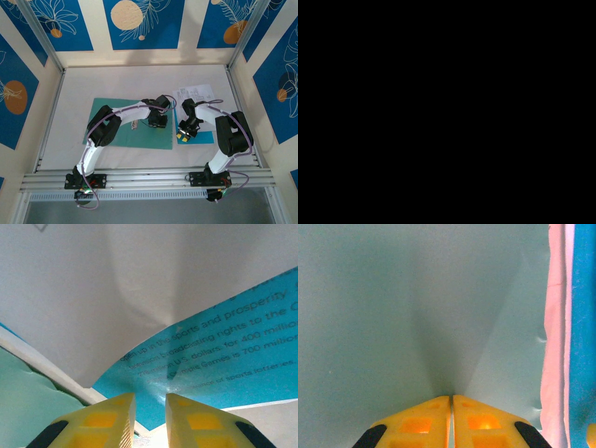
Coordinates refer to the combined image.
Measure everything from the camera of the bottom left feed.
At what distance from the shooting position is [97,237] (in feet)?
0.14

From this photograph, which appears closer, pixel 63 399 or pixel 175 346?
pixel 175 346

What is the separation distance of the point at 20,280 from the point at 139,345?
0.04 m

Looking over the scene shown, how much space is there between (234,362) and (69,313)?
63mm

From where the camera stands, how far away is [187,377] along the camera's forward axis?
8.2 centimetres

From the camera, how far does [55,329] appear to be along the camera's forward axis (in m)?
0.07

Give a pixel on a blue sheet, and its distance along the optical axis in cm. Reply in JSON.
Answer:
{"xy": [242, 345], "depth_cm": 6.5}

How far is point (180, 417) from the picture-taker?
6.6 cm

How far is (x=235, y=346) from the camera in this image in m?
0.07

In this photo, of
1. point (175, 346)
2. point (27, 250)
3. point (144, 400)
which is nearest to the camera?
point (27, 250)

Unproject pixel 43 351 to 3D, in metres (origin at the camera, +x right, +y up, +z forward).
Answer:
(-0.044, -0.007, 0.076)

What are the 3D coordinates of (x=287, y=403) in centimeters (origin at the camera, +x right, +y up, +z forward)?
(6.8, -3.3, 8.9)

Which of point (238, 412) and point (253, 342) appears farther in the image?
point (238, 412)

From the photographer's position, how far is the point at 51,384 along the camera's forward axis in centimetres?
9.5

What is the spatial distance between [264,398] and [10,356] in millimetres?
119

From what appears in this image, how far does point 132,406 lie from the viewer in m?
0.08

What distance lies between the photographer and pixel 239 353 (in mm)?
68

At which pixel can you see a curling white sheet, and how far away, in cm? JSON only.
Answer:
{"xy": [93, 294], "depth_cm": 5.6}
